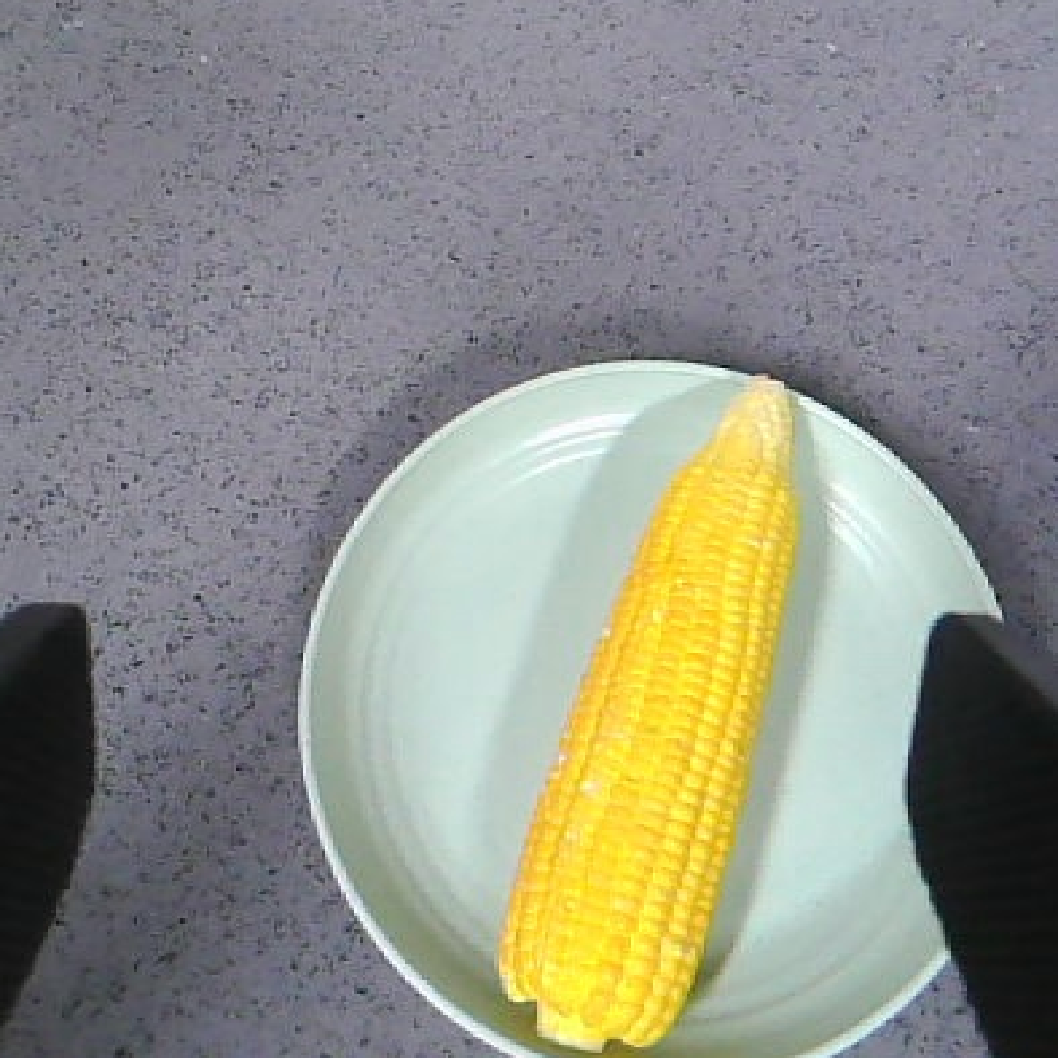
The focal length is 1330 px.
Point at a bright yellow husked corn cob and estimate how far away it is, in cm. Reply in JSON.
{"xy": [627, 852], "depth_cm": 32.9}
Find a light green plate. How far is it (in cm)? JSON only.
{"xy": [476, 575], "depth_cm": 40.2}
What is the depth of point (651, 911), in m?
0.325
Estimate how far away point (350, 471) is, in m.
0.428
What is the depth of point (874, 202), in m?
0.455
